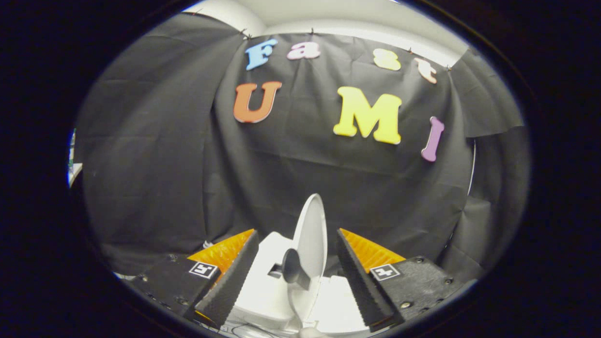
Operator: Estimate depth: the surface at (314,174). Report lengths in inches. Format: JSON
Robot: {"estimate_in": 36.2}
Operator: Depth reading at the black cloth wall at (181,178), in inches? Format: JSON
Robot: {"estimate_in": 32.0}
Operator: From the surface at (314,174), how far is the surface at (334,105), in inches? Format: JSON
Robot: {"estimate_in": 19.4}
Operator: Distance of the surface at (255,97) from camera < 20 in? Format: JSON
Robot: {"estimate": false}
